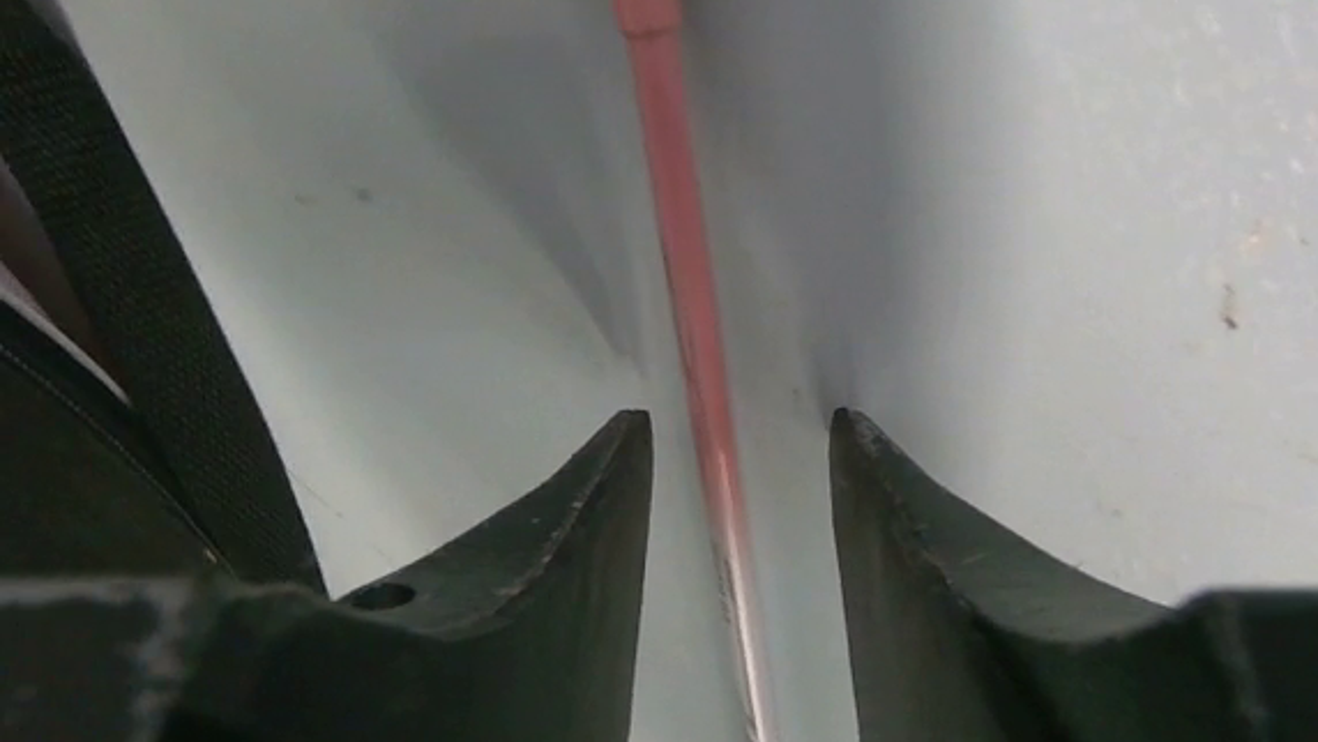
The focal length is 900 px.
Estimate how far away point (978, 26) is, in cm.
12.5
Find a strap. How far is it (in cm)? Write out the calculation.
Location: (63, 146)
Endpoints: (90, 318), (190, 266)
Span in the image = √((190 - 90)² + (318 - 266)²) = 113 px
Real span ≈ 2.1 cm
Depth = focal length · real span / span in the image = 900 · 2.1 / 113 = 16.7 cm
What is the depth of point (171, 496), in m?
0.190
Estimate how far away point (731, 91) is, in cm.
13.7
